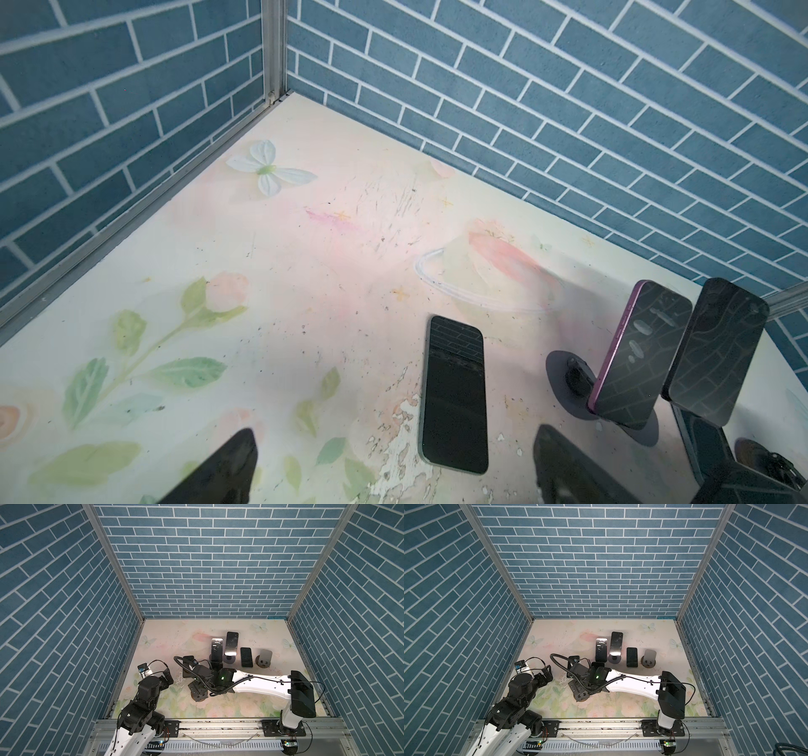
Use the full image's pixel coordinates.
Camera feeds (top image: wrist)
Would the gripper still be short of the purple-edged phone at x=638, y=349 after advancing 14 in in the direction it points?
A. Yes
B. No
B
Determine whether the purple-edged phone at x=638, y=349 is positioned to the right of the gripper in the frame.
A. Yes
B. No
A
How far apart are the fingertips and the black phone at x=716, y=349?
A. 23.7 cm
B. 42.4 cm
B
